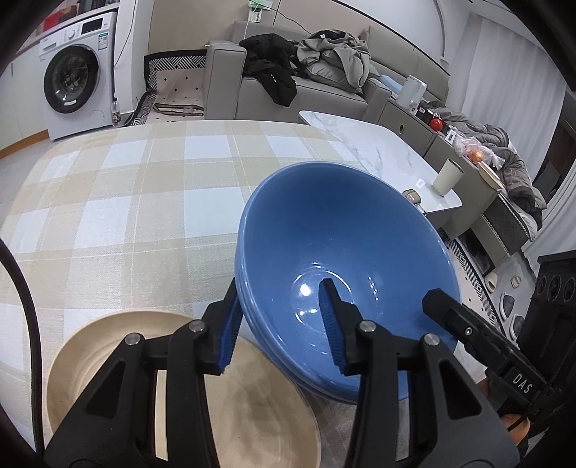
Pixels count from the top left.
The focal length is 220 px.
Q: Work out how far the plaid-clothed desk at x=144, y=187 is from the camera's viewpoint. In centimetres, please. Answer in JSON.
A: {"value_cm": 31.4}
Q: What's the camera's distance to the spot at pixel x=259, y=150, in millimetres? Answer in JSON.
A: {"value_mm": 458}
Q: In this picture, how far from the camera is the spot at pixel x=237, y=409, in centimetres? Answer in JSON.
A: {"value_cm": 15.1}
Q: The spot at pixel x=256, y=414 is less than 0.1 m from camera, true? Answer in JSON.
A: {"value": false}
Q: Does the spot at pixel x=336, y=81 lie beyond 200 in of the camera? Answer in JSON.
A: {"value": false}
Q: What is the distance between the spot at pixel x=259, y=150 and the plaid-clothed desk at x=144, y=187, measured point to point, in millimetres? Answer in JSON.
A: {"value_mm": 252}
